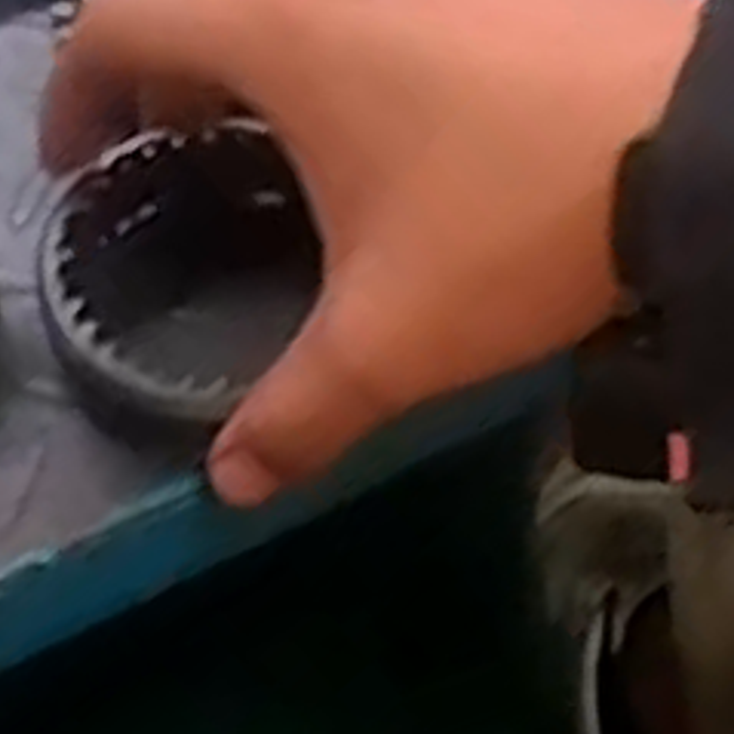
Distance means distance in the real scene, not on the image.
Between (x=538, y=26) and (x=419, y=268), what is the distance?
4.9cm

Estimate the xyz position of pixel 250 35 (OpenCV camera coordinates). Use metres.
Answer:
(-0.023, -0.064, 0.361)

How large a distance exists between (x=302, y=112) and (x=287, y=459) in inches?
2.94

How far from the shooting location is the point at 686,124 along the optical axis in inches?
12.37

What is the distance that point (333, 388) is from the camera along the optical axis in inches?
14.49

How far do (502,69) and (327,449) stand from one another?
8.9cm

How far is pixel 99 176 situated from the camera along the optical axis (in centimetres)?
43.0

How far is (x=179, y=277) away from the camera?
441 mm

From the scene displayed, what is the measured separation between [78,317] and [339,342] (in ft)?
0.24

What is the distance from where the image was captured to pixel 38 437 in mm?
422

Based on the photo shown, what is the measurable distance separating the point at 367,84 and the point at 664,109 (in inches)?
2.34

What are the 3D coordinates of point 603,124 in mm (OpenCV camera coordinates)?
(41, -42, 326)

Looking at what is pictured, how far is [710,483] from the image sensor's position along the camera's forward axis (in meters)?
0.31

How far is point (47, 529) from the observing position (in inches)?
16.03

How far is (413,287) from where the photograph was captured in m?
0.35

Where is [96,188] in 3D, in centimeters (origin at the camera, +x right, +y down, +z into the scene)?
(-6.3, -4.1, 43.0)

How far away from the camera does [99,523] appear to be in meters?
0.41
